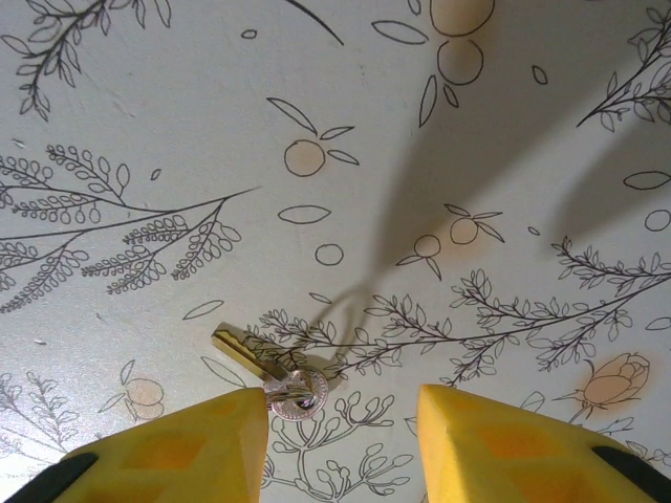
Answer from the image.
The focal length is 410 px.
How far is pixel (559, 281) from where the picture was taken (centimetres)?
Roughly 10.1 cm.
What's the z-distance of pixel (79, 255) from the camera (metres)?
Roughly 0.091 m.
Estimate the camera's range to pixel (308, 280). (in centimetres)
Roughly 9.7 cm.
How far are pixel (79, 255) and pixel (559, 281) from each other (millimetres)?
Roughly 114 mm.
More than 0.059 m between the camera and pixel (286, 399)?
Yes.
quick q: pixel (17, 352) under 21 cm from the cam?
Yes.
